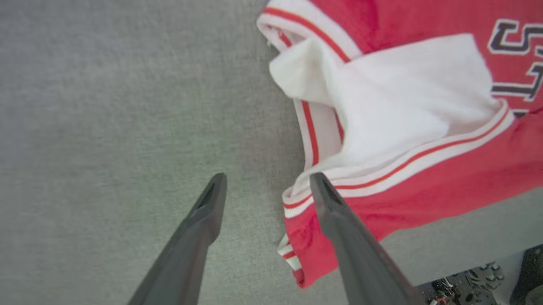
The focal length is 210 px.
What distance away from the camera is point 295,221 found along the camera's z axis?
0.467 ft

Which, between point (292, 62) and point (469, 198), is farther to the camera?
point (469, 198)

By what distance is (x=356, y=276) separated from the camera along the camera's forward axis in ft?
0.195

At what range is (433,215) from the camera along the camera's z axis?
160 mm

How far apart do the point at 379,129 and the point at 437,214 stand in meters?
0.098

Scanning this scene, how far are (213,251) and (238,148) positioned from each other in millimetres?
78

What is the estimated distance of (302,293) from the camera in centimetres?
16.8

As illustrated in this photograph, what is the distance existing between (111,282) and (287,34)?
208 mm

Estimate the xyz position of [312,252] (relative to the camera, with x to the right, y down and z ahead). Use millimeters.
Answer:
(32, 79, 150)

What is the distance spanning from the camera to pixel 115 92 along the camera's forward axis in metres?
0.123

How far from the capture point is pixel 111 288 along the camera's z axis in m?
0.145

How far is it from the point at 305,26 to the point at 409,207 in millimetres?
150

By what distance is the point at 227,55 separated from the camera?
4.93 inches

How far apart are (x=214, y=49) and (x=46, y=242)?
17.0 centimetres

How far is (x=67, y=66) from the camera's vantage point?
0.390 feet

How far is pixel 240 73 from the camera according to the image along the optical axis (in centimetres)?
12.7

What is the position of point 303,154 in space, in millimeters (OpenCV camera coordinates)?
(22, 7, 138)

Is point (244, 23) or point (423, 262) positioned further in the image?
point (423, 262)

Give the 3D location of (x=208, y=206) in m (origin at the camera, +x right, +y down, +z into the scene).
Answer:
(-0.024, 0.025, 0.083)

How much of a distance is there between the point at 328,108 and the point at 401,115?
1.88 inches
